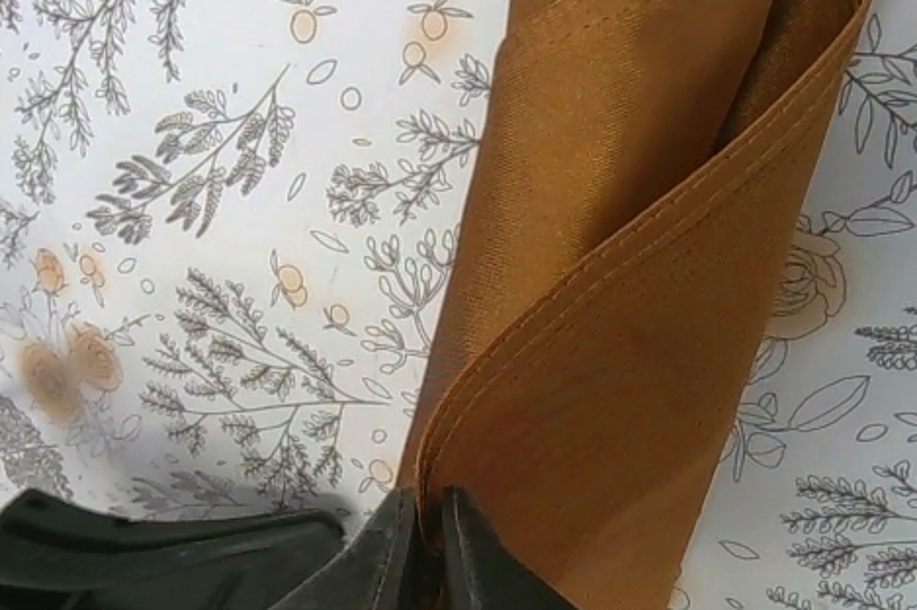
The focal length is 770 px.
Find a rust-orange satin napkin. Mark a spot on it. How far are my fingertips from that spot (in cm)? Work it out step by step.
Where the fingertips would meet: pixel (429, 504), depth: about 14.9 cm
Rust-orange satin napkin: pixel (673, 59), depth: about 14.2 cm
Ahead = object depth - fingertip depth = 14.2 - 14.9 = -0.7 cm
Right of the fingertips: about 4.5 cm
Down from the fingertips: about -8.3 cm
Total distance = sqrt(ahead^2 + right^2 + down^2) = sqrt((-0.7)^2 + 4.5^2 + (-8.3)^2) = 9.5 cm
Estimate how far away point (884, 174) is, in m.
0.152
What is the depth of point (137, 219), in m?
0.267
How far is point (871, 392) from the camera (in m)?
0.170
